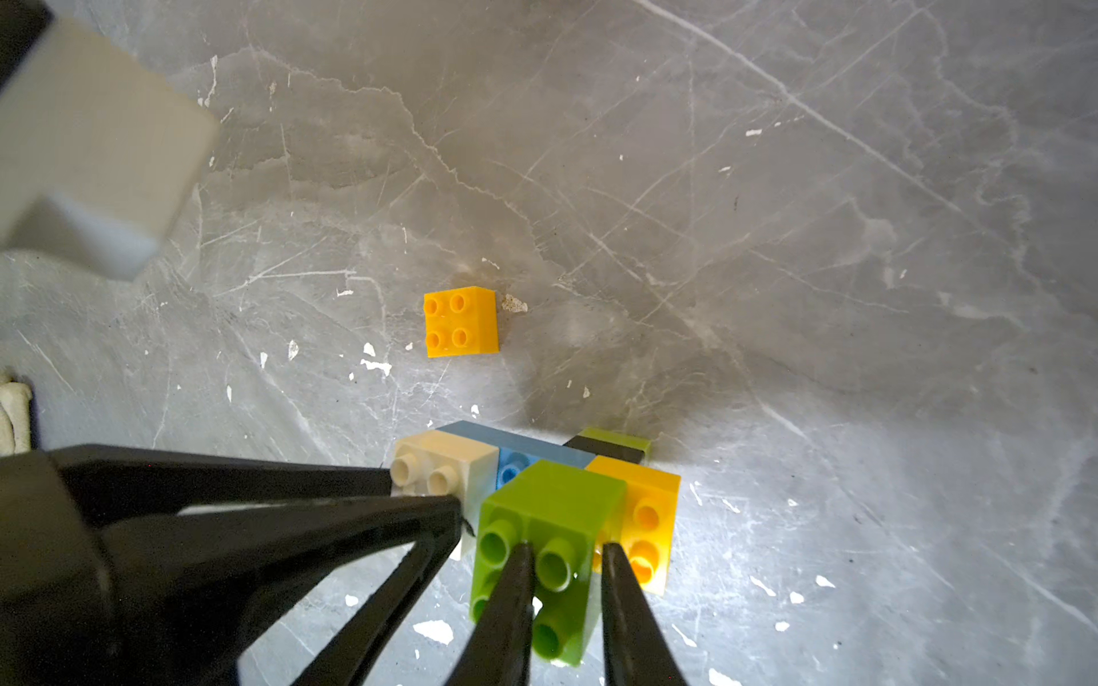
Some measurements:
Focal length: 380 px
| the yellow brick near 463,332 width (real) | 3.3 centimetres |
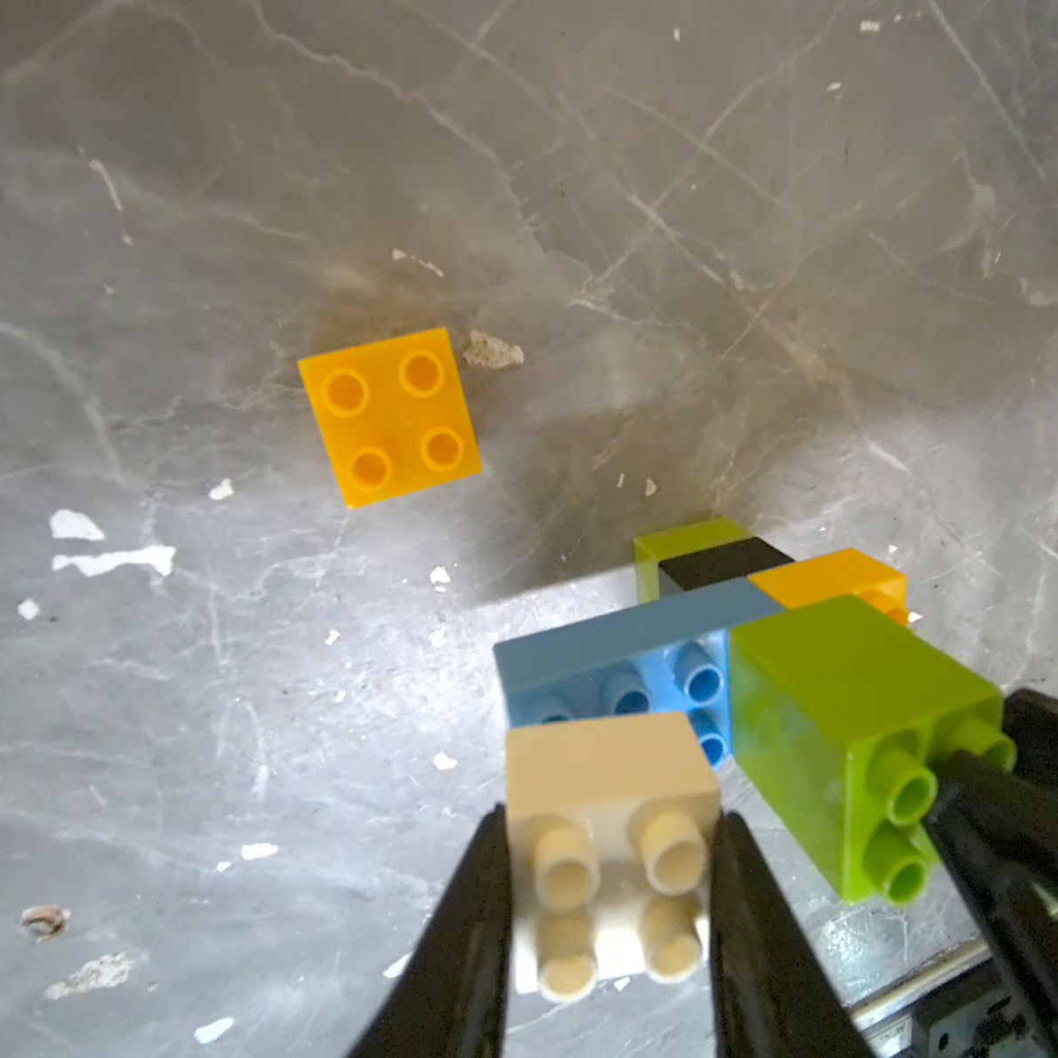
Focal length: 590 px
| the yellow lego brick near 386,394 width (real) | 3.1 centimetres |
